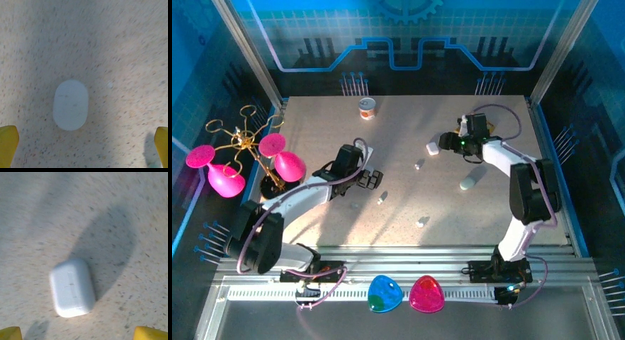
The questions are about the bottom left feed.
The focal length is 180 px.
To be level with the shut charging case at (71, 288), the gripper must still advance 7.9cm.
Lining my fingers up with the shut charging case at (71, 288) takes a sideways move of 0.4cm left.
